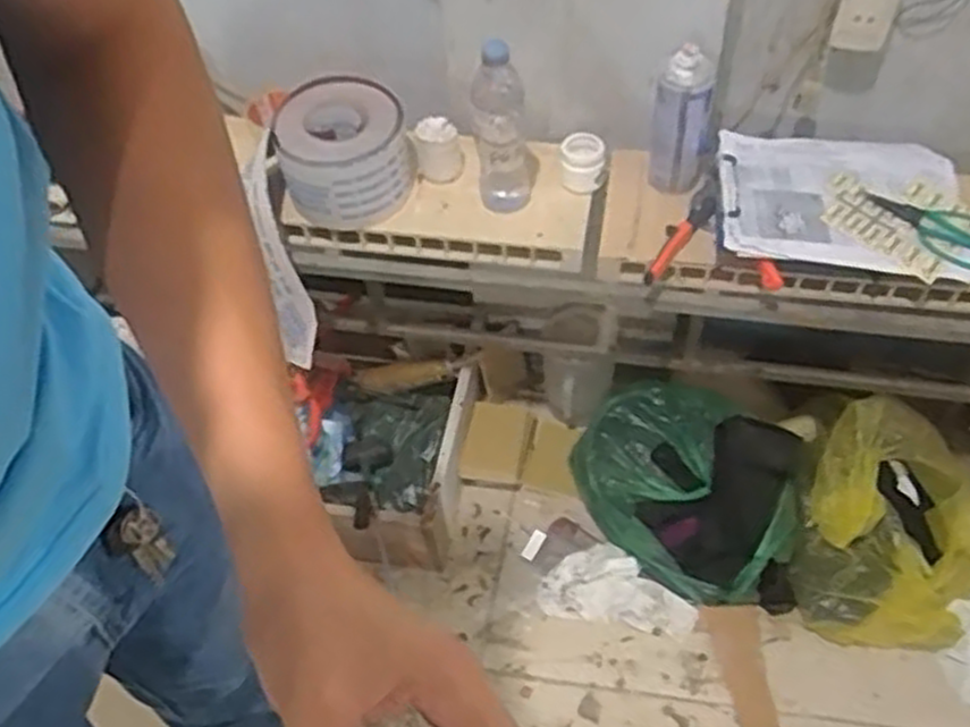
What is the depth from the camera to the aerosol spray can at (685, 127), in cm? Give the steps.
Edge pixels: (688, 42), (673, 193)
True size parallel to the image plane ≈ 18.7 cm
Size in pixels = √((688 − 673)² + (193 − 42)²) = 152 px
Focal length ≈ 870 px
Distance = focal length × true size ÷ size in pixels = 870 × 18.7 ÷ 152 = 107.0 cm
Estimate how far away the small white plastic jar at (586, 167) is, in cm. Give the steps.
Edge pixels: (582, 131), (582, 195)
True size parallel to the image plane ≈ 8.3 cm
Size in pixels = 195 − 131 = 64 px
Distance = focal length × true size ÷ size in pixels = 870 × 8.3 ÷ 64 = 112.8 cm
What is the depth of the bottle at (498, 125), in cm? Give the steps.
Edge pixels: (491, 39), (509, 213)
True size parallel to the image plane ≈ 21.4 cm
Size in pixels = √((509 − 491)² + (213 − 39)²) = 175 px
Distance = focal length × true size ÷ size in pixels = 870 × 21.4 ÷ 175 = 106.4 cm
